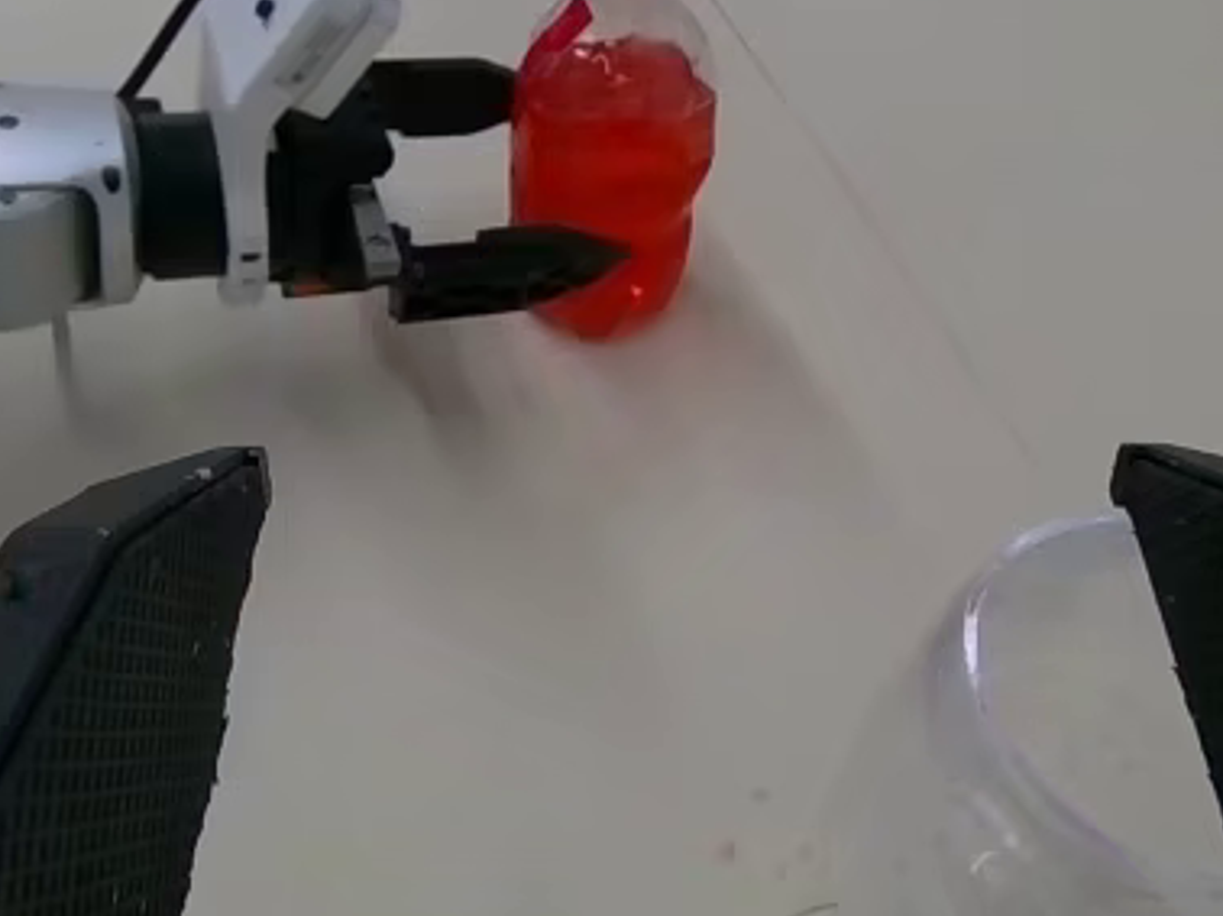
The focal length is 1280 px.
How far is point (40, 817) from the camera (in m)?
0.063
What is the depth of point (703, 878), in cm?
32.2
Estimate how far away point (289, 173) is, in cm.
34.7
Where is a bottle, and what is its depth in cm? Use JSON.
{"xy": [613, 89], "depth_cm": 37.3}
